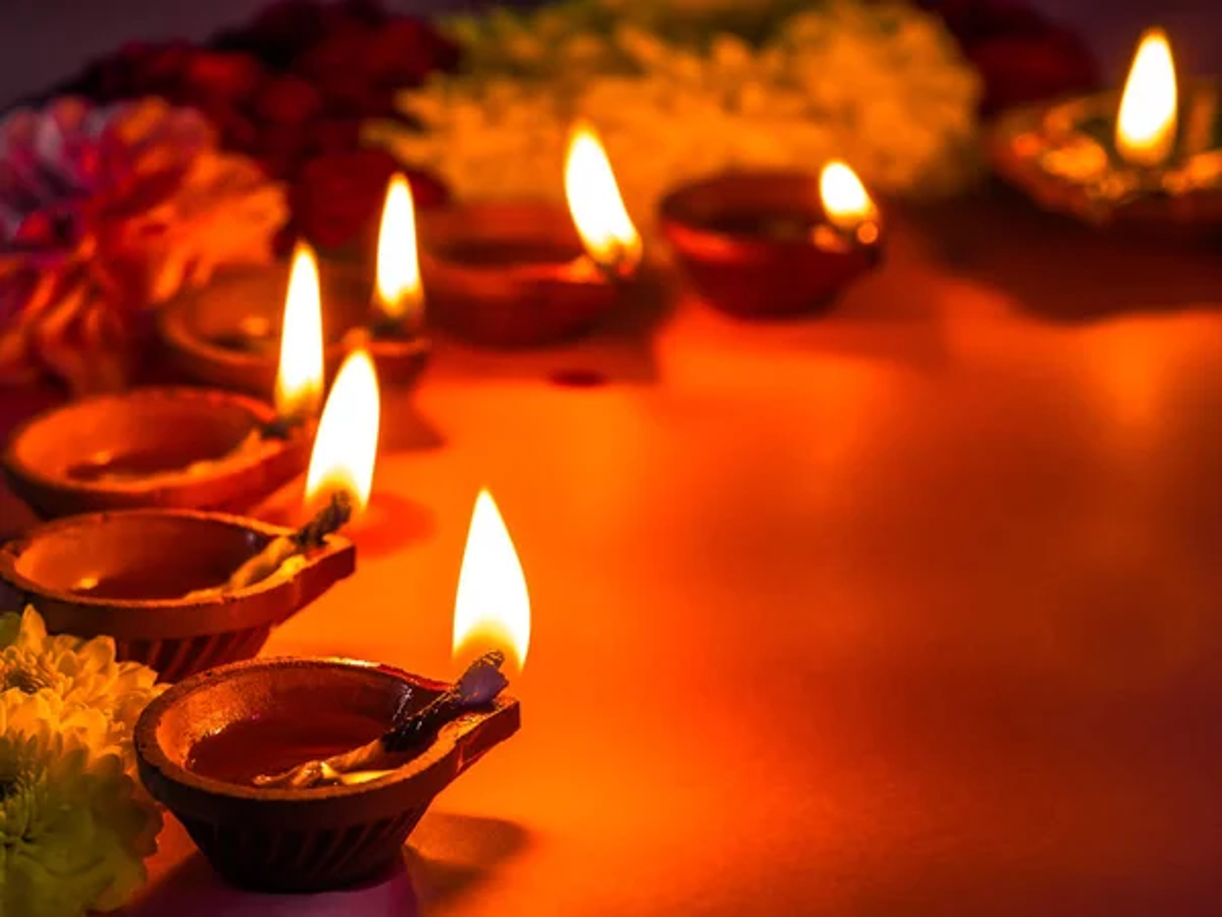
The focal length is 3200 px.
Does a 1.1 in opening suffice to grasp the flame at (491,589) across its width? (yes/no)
Yes.
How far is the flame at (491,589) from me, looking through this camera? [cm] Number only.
59.6
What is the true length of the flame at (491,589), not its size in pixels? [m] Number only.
0.034
